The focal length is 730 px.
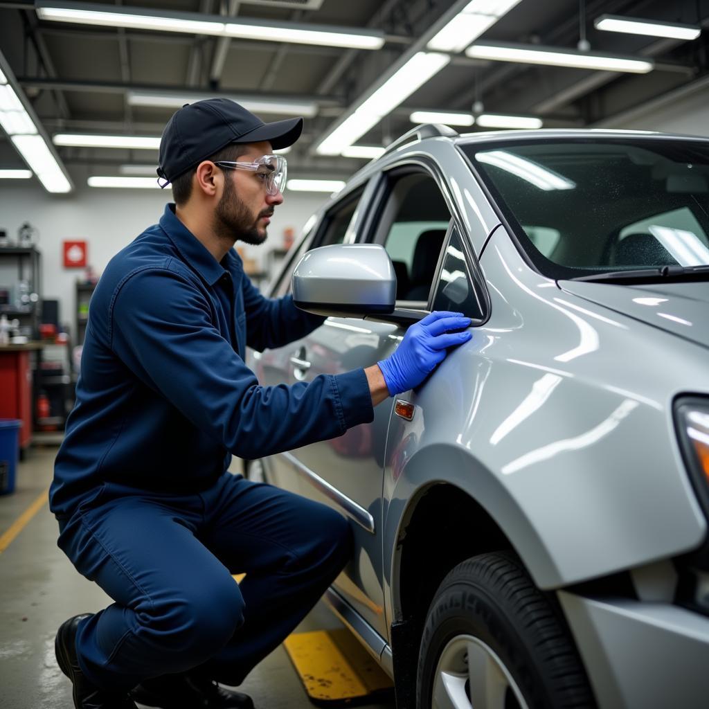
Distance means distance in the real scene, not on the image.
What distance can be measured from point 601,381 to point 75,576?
3.03m

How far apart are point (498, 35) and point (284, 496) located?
773 centimetres

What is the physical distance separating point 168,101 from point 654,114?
19.4 ft

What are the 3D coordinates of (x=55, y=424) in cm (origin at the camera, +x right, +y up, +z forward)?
(-365, -86, 889)

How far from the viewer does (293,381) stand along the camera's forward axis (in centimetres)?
245

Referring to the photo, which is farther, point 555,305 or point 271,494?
point 271,494

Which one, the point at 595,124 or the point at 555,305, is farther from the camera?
the point at 595,124

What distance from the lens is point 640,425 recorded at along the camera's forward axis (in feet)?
2.94

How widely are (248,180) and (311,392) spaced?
643 millimetres

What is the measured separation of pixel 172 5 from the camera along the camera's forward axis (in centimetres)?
724

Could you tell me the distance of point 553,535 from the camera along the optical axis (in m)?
0.93

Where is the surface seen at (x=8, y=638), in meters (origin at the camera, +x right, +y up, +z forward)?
(-1.23, -1.01, 2.59)

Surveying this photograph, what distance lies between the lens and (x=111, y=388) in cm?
175

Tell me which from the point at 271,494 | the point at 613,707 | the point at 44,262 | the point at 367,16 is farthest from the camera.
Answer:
the point at 44,262

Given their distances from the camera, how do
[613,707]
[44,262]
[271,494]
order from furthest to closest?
[44,262] > [271,494] > [613,707]

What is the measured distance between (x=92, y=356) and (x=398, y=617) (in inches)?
36.7

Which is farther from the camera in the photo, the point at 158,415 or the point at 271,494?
the point at 271,494

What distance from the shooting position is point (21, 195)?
39.3 ft

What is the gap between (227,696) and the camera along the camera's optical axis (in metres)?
1.95

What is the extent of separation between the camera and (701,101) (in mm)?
8211

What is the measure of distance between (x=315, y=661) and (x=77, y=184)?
38.0ft

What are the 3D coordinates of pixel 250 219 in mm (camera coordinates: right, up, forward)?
(-267, 347, 1864)

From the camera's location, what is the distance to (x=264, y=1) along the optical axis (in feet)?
16.7
